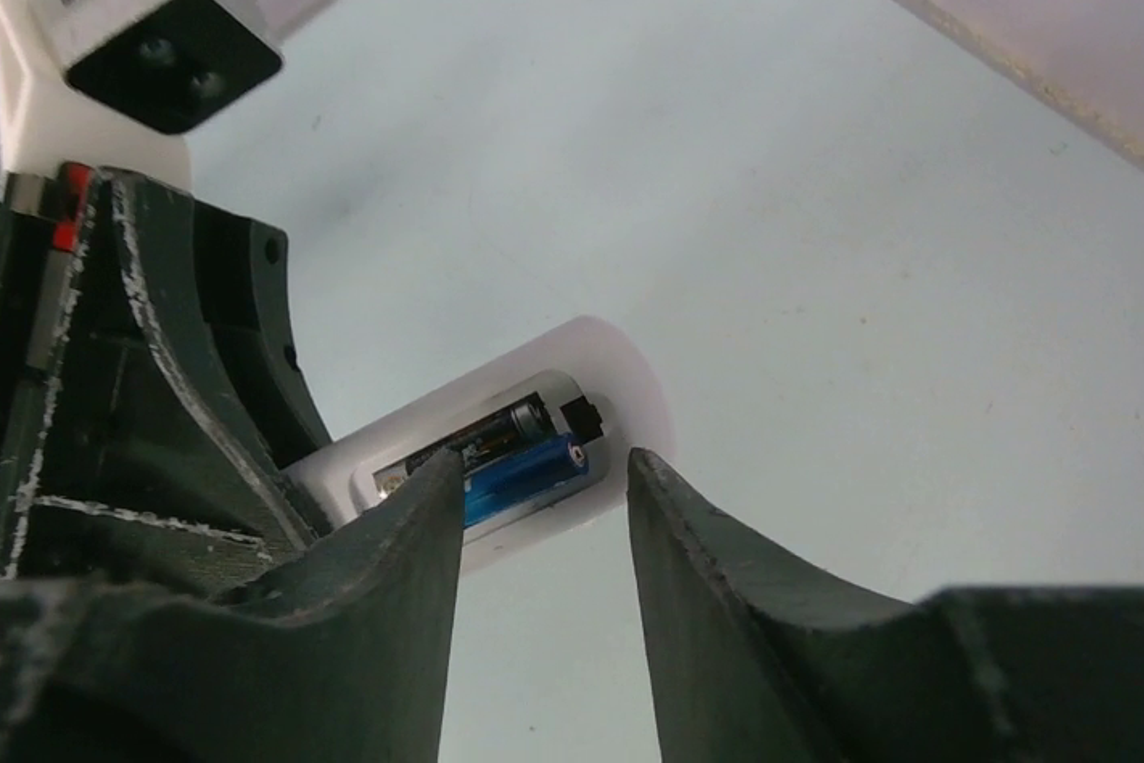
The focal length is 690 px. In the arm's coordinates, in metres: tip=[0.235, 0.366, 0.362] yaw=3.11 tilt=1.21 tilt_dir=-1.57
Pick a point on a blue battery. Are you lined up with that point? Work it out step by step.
Blue battery: at (523, 475)
Where the gripper would land, going straight down: (547, 464)
Error right in the picture ~ -0.006 m
Error up in the picture ~ -0.002 m
Picture right, in the arm's axes = (cos(yaw), sin(yaw)) = (cos(3.11), sin(3.11)) = (-1.000, 0.032)
Picture up, in the arm's axes = (-sin(yaw), cos(yaw)) = (-0.032, -1.000)
Move = error right * picture right + error up * picture up = -0.006 * (-1.000, 0.032) + (-0.002) * (-0.032, -1.000) = (0.006, 0.002) m
New position = tip + move = (0.235, 0.366) + (0.006, 0.002) = (0.241, 0.368) m
Length of the move = sqrt(0.006**2 + 0.002**2) = 0.006 m
Lined up (within 0.02 m)? 0.006 < 0.02, so yes
